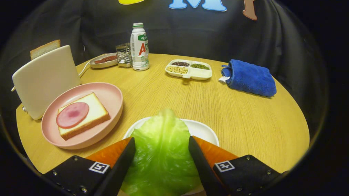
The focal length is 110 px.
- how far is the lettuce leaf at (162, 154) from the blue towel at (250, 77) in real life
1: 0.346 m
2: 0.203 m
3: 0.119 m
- 1
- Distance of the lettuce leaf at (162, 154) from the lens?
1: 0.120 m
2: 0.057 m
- 1
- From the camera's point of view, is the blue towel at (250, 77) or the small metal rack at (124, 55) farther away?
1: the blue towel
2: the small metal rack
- 2
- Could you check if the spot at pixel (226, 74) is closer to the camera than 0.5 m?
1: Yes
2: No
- 1
